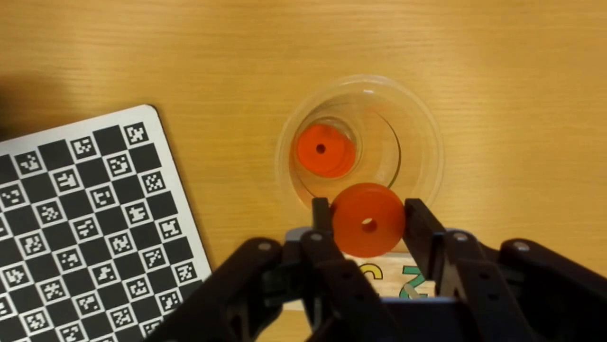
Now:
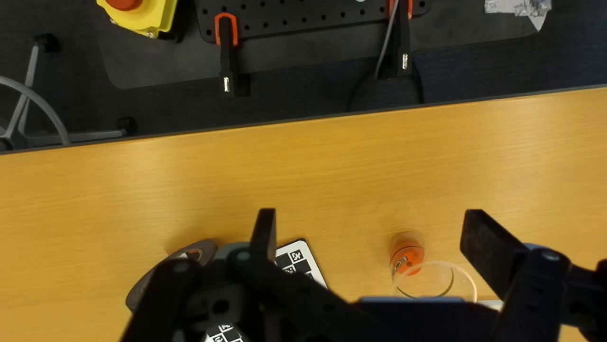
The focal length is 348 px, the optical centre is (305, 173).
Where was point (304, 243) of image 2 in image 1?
[153, 111]
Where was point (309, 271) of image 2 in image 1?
[158, 169]
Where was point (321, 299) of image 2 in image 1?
on the gripper
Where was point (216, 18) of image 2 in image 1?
out of view
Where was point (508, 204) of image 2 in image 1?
[479, 91]
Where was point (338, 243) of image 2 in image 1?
[212, 124]
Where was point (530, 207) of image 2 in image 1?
[509, 100]
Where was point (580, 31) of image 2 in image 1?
hidden
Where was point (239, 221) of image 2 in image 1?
[32, 56]
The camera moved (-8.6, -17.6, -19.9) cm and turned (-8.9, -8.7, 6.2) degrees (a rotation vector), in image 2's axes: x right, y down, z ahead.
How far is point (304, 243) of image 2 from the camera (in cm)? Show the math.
In image 1: (153, 111)
Lens distortion: small
With the camera's turn undone = (153, 111) rotated by (8.9, 8.7, -6.2) degrees = (200, 72)
Disparity in y = 72 - 243 = -171 px
Pixels from centre = 72 - 173 = -101 px
Depth = (focal length * move down - pixels from centre * move ahead) / disparity = (348 * (-17.6) - (-101) * (-19.9)) / (-171) = (-6124.8 - 2009.9) / (-171) = -8134.7 / (-171) = 47.6 cm
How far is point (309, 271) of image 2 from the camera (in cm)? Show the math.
In image 1: (158, 169)
Lens distortion: small
With the camera's turn undone = (158, 169) rotated by (8.9, 8.7, -6.2) degrees = (213, 129)
Disparity in y = 129 - 271 = -142 px
Pixels from centre = 129 - 173 = -44 px
Depth = (focal length * move down - pixels from centre * move ahead) / disparity = (348 * (-17.6) - (-44) * (-19.9)) / (-142) = (-6124.8 - 875.6) / (-142) = -7000.4 / (-142) = 49.3 cm
